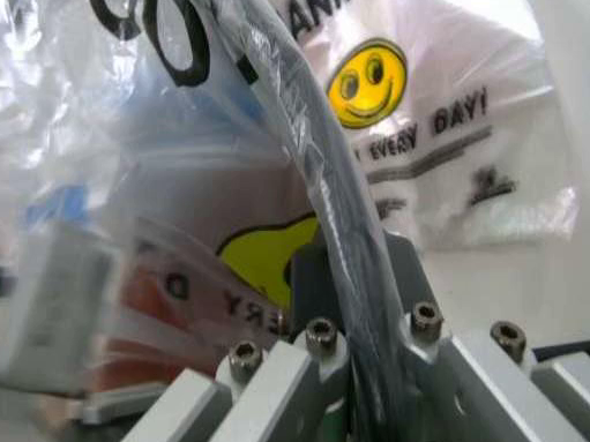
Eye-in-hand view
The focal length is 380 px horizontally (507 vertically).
Input: Give me the range from the camera to pixel x=584, y=309.
Output: 0.414 meters
Input: Range to pixel x=476, y=238?
Output: 0.403 meters
Input: What's the 3D distance pixel x=538, y=306 to pixel x=497, y=64?
Output: 0.241 meters
Input: If you measured straight from pixel x=584, y=309 to pixel x=476, y=238 with a ruler, what would you get?
Output: 0.146 meters
